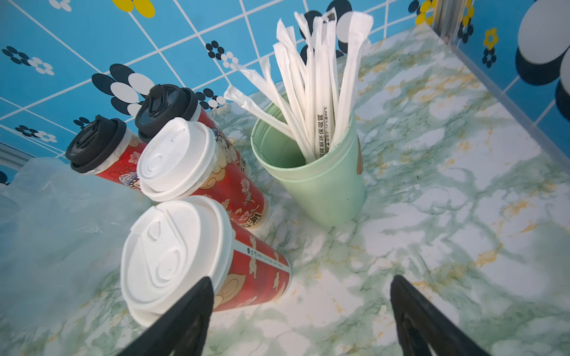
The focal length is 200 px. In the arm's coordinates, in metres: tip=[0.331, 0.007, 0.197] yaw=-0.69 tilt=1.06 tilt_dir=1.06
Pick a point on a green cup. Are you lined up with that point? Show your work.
Green cup: at (323, 184)
Spot straight below the gripper: (343, 301)
Error right in the image ≈ 0.005 m, ignoring height (the point only appears left of the landing spot because of the viewpoint)
Error up in the image ≈ 0.090 m
Image right, in the arm's axes = (cos(yaw), sin(yaw)) = (cos(-0.69), sin(-0.69)) = (0.771, -0.637)
Image up, in the arm's axes = (-sin(yaw), cos(yaw)) = (0.637, 0.771)
Move = error right * image right + error up * image up = 0.005 * (0.771, -0.637) + 0.090 * (0.637, 0.771) = (0.061, 0.066) m
Goal = tip + move = (0.331, 0.007) + (0.061, 0.066) = (0.392, 0.073) m
Length of the move = sqrt(0.061^2 + 0.066^2) = 0.090 m
Lined up (within 0.02 m)? 0.090 >= 0.02, so no
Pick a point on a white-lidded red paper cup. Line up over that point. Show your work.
White-lidded red paper cup: at (185, 242)
Spot straight below the gripper: (343, 301)
Error right in the image ≈ -0.083 m
Error up in the image ≈ 0.028 m
Image right, in the arm's axes = (cos(yaw), sin(yaw)) = (cos(-0.69), sin(-0.69)) = (0.771, -0.637)
Image up, in the arm's axes = (-sin(yaw), cos(yaw)) = (0.637, 0.771)
Move = error right * image right + error up * image up = -0.083 * (0.771, -0.637) + 0.028 * (0.637, 0.771) = (-0.046, 0.074) m
Goal = tip + move = (0.331, 0.007) + (-0.046, 0.074) = (0.285, 0.081) m
Length of the move = sqrt((-0.046)^2 + 0.074^2) = 0.087 m
Lined up to begin with (within 0.02 m)? 0.087 >= 0.02, so no
